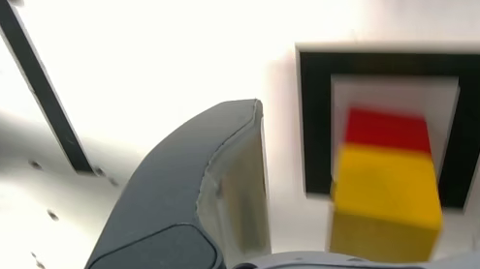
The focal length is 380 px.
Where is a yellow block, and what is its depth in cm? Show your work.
Pixel: (387, 220)
Opposite edges: (334, 199), (440, 210)
Apparent span = √((440 - 334)² + (210 - 199)²) = 107 px
Real span ≈ 3.9 cm
Distance from the camera = focal length · real span / apparent span = 380 · 3.9 / 107 = 13.9 cm
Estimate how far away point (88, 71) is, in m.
0.24
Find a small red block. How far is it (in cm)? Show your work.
Pixel: (369, 127)
Opposite edges: (347, 124), (427, 135)
Apparent span = √((427 - 347)² + (135 - 124)²) = 81 px
Real span ≈ 3.9 cm
Distance from the camera = focal length · real span / apparent span = 380 · 3.9 / 81 = 18.3 cm
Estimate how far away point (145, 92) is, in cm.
23.8
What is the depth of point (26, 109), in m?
0.28
